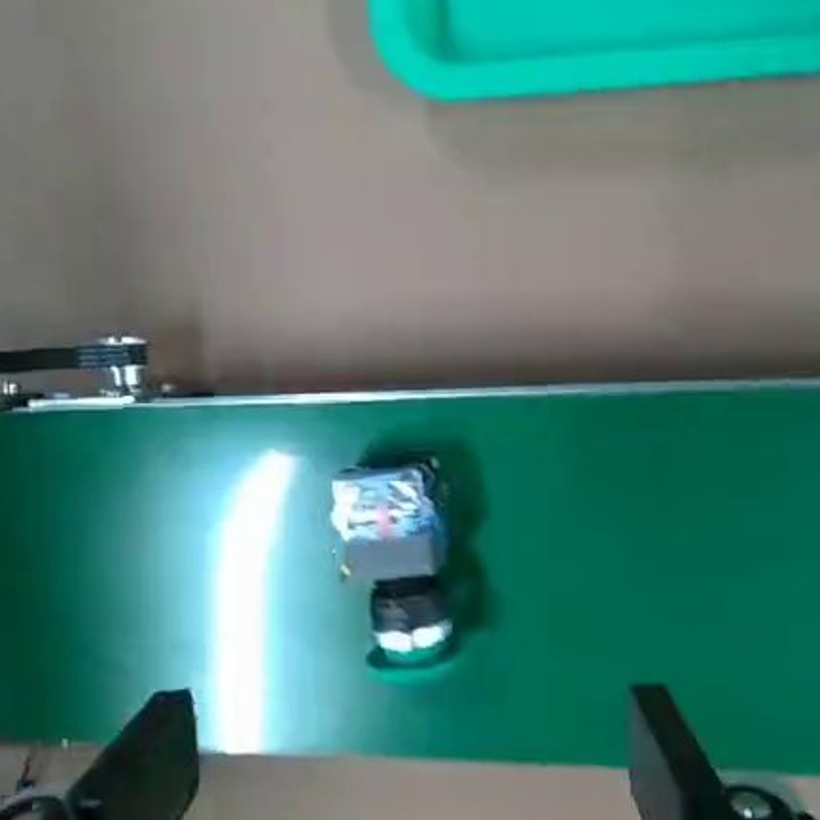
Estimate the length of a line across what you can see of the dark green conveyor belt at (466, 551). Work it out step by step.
True size: about 14.7 cm
Edge pixels: (466, 396), (466, 758)
Size in the image = 758 - 396 = 362 px
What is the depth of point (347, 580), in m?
0.292
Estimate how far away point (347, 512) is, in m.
0.265
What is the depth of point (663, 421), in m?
0.264
